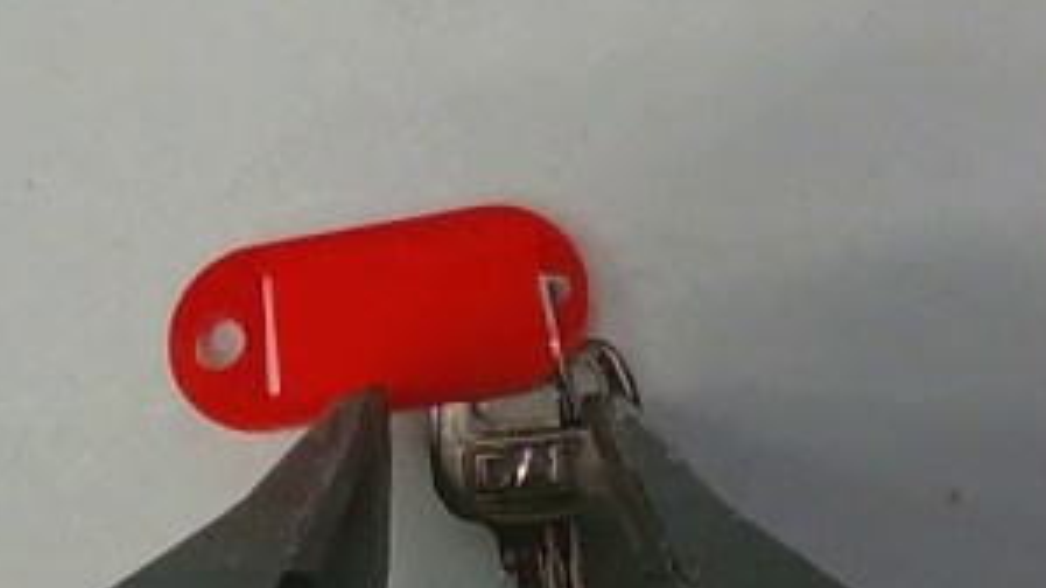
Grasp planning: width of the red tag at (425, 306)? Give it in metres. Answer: 0.020 metres
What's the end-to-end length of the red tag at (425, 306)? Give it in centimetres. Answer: 4.9 centimetres
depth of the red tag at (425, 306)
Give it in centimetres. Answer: 15.5 centimetres
